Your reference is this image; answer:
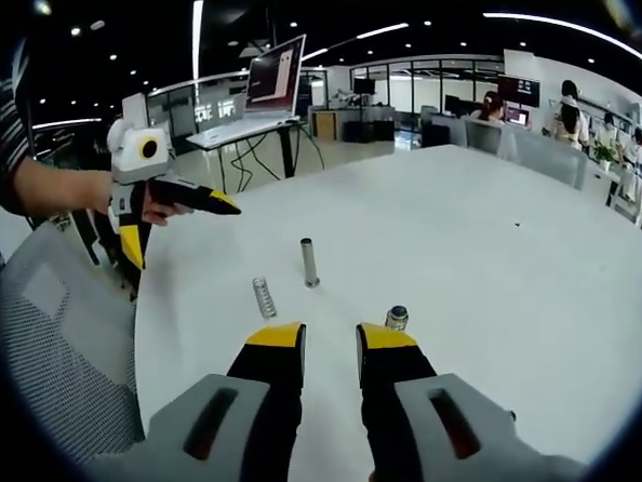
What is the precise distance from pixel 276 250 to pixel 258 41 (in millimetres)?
5536

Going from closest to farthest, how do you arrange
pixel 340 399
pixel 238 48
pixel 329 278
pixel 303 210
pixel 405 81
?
pixel 340 399 < pixel 329 278 < pixel 303 210 < pixel 238 48 < pixel 405 81

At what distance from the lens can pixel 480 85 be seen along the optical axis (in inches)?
127.16

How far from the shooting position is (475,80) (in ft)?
10.628

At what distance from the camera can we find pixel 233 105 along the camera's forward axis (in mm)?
4237

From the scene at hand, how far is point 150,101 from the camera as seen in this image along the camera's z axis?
3332mm

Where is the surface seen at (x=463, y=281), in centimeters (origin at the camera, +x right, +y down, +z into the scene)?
(18.0, 5.3, 24.8)

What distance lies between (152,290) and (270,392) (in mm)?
304

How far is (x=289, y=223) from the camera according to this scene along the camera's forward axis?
1.349 ft

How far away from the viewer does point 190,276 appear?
11.37 inches

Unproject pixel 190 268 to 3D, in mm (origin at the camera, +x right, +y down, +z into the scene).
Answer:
(-196, 43, 304)

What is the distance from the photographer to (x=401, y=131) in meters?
4.579

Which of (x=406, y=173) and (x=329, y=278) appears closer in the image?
(x=329, y=278)

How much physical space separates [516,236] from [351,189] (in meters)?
0.394

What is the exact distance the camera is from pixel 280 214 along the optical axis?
17.53 inches

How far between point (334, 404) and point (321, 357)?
0.048m

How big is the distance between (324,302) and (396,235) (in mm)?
179

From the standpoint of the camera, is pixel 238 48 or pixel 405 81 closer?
pixel 238 48

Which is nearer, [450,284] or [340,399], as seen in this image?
[340,399]

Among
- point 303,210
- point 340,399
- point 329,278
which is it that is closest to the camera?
point 340,399

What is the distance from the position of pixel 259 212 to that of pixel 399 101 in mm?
5713

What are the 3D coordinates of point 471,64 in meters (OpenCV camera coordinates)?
(3.354, -3.888, 3.066)

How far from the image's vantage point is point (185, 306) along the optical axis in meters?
0.238
